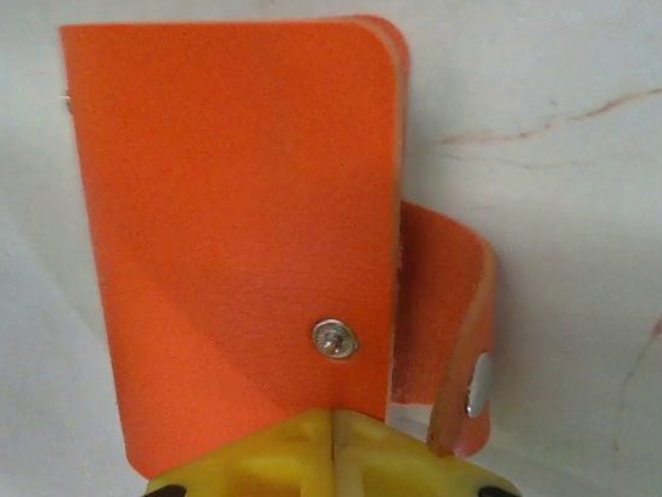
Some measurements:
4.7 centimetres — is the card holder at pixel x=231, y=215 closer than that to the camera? no
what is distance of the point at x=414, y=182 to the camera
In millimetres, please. ~84 millimetres
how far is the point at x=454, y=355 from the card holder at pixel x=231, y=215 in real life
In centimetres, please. ~4.4 centimetres
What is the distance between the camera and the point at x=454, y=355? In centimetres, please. ~7.5 centimetres
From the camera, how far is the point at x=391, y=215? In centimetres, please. ~7.3 centimetres
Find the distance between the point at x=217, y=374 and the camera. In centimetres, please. ~9.6 centimetres
